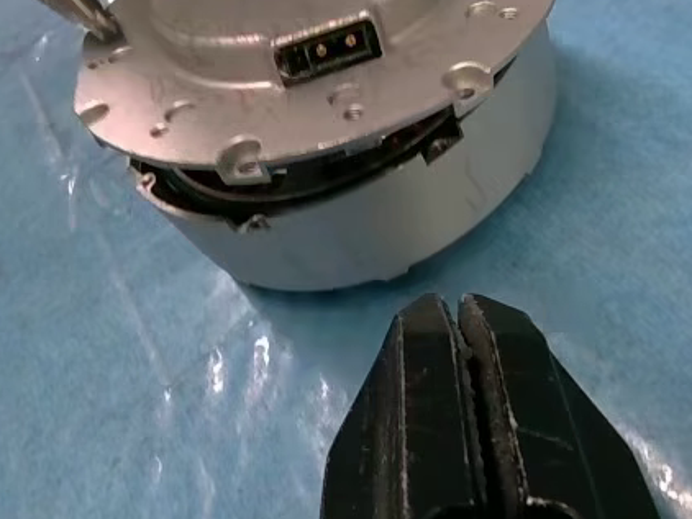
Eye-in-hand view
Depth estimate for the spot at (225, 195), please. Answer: Approx. 113 mm.
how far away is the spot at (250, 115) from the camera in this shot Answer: Approx. 106 mm.
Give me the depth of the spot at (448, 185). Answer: Approx. 111 mm.
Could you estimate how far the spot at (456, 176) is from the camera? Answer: Approx. 110 mm.
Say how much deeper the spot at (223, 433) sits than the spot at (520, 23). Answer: Approx. 24 mm.
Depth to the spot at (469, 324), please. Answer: Approx. 93 mm.
